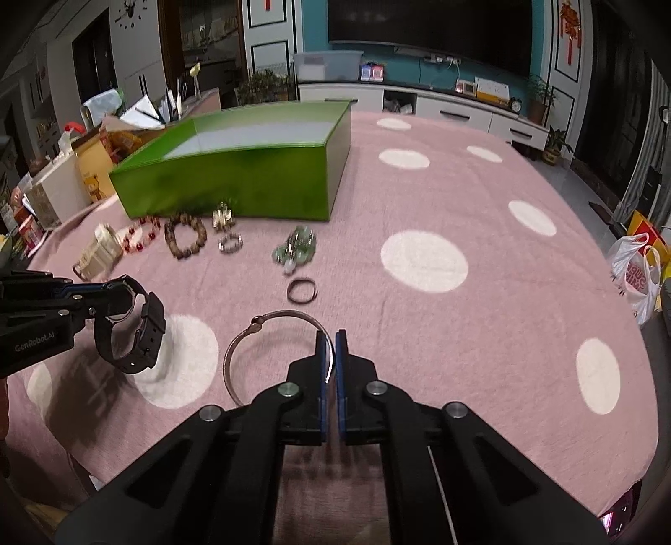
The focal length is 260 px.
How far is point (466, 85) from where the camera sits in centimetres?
145.3

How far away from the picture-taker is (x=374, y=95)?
1.496 m

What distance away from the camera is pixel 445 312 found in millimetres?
164

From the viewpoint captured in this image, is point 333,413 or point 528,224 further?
point 528,224

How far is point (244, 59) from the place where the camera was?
1.544 metres

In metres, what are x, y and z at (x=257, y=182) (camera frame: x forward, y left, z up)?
(0.209, 0.065, 0.079)

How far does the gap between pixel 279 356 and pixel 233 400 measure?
39mm

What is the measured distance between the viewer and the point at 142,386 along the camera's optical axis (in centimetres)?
12.7

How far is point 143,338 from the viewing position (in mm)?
115

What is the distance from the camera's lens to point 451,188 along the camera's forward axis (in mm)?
280

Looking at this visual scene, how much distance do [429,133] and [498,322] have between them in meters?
0.426

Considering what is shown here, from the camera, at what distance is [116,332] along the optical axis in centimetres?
15.1

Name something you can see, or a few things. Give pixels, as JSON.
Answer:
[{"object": "silver bangle", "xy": [268, 330]}]

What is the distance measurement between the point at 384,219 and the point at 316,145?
9.6cm

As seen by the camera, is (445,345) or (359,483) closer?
(359,483)

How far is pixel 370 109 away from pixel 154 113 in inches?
62.24

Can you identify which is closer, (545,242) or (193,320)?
(193,320)

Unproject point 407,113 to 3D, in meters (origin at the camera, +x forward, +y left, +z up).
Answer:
(1.607, -0.566, 1.183)
